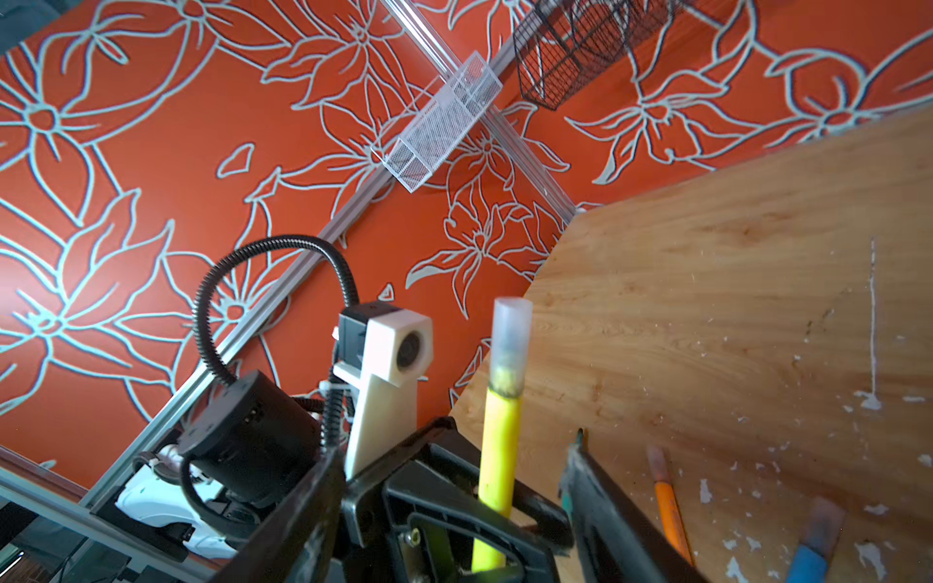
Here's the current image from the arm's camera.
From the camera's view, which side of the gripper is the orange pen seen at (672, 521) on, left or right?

Right.

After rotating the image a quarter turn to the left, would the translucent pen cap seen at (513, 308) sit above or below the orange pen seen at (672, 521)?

Below.

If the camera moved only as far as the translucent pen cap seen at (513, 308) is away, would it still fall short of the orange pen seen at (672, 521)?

Yes.

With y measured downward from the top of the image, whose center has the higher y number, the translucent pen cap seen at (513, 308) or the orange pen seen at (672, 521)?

The orange pen.

